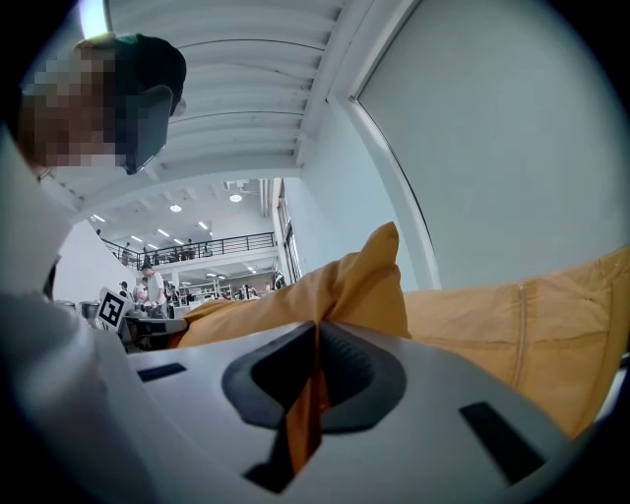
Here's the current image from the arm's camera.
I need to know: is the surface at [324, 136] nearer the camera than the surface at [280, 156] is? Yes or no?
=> yes
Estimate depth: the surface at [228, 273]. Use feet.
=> 16.5 feet
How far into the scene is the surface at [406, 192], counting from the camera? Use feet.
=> 2.5 feet
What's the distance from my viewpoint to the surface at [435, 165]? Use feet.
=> 2.0 feet
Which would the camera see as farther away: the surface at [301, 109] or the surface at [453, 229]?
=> the surface at [301, 109]
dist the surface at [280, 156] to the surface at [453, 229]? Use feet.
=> 7.0 feet
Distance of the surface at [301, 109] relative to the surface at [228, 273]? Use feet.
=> 18.0 feet
